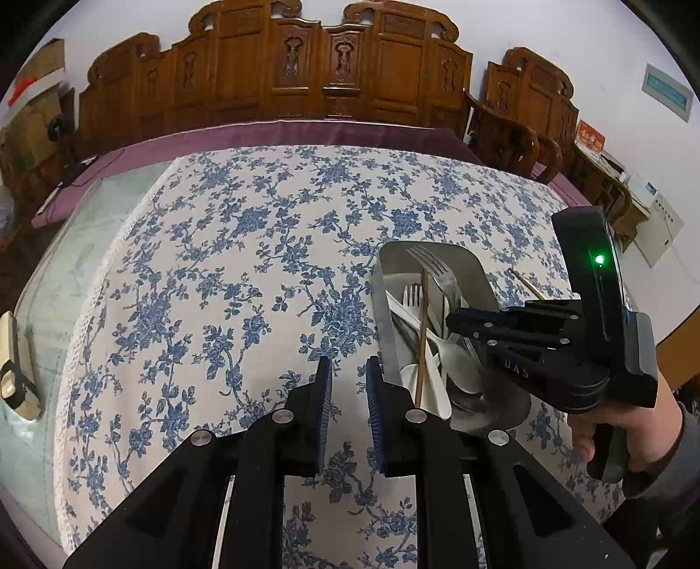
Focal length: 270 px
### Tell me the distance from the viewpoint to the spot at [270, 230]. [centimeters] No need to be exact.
around 35 cm

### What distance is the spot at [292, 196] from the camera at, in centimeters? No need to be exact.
around 41 cm

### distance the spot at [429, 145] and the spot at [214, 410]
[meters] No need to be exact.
around 1.05 m

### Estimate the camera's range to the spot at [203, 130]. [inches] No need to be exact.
around 34 in

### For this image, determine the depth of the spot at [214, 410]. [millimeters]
around 211 mm

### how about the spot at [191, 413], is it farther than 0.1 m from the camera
yes

